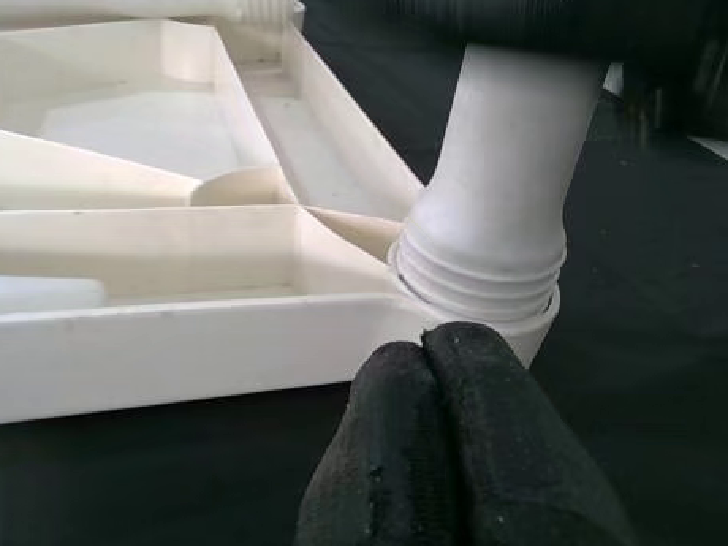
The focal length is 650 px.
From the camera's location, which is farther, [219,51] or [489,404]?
[219,51]

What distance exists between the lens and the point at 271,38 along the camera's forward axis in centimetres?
39.0

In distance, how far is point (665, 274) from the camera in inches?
11.58

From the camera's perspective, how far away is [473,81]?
154mm

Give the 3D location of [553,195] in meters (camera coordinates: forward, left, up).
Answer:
(0.167, -0.050, 0.021)

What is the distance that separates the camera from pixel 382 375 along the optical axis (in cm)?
8.1

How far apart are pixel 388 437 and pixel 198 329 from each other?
0.107m

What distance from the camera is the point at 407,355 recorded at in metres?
0.086

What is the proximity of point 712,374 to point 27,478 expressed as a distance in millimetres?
230

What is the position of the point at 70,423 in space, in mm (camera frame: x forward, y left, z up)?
(179, 82, -42)

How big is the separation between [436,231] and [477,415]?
4.38 inches

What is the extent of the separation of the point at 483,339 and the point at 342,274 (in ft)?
0.362

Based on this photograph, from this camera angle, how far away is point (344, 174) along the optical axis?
30.7cm

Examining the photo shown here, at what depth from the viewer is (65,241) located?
19.2 cm

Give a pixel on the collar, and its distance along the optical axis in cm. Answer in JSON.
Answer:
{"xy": [486, 269], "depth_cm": 17.3}

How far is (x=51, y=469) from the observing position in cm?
16.9

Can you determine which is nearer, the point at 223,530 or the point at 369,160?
the point at 223,530

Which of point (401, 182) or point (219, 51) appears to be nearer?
point (401, 182)
